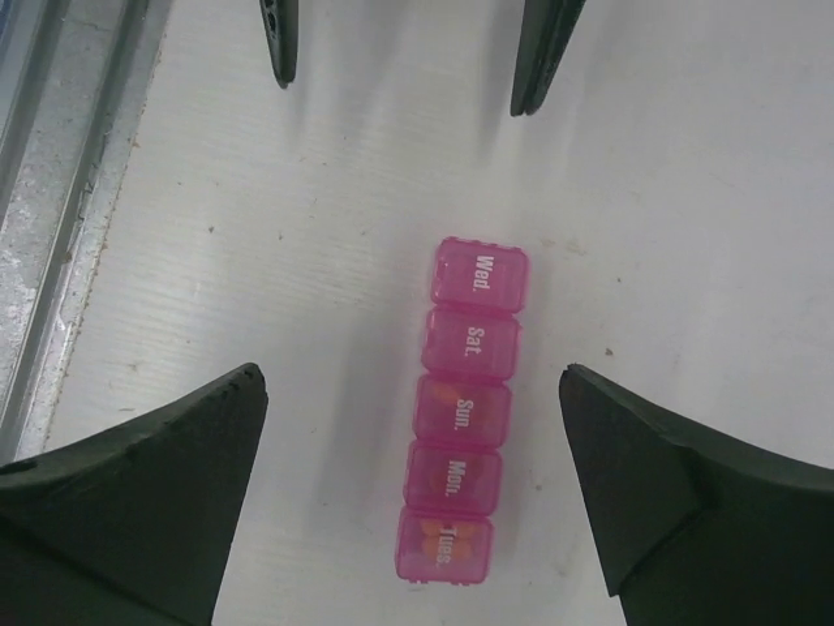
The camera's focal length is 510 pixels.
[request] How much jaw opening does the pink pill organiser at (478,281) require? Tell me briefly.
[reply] 4.0 centimetres wide.
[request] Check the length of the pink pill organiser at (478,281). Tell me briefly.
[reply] My estimate is 14.0 centimetres.
